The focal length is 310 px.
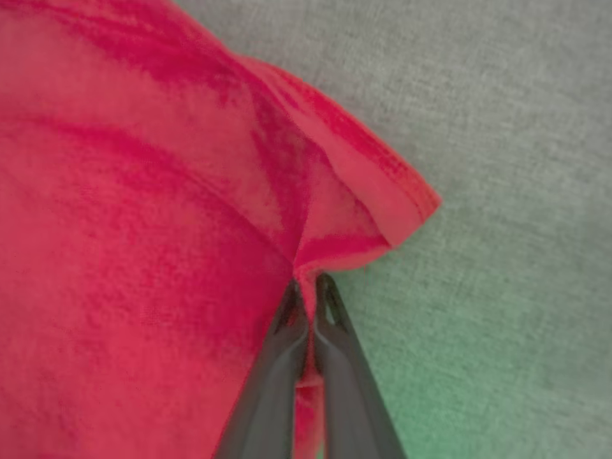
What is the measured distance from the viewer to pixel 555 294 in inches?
4.00

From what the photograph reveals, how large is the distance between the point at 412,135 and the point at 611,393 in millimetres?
111

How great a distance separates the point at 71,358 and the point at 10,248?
0.041 meters

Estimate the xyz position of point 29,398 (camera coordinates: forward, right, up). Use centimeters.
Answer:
(9.9, -9.1, -5.6)

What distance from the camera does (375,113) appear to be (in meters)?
0.100

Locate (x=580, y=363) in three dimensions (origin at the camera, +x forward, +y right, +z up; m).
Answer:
(0.103, 0.091, -0.045)

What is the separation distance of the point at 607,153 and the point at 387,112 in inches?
2.88

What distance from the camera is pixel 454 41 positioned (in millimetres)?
99

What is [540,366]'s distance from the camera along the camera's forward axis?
0.337ft

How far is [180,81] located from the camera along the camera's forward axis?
0.095 metres

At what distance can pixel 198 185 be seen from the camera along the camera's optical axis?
0.323 feet

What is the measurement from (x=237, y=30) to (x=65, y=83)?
0.184ft

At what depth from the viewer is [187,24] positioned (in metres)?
0.094

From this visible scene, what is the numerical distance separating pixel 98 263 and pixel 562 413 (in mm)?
162

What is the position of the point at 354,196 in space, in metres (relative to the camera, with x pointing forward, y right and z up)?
(0.093, 0.014, 0.010)

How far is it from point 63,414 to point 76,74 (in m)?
0.109

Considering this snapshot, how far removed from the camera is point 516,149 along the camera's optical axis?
3.95 inches

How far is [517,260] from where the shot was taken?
0.101m
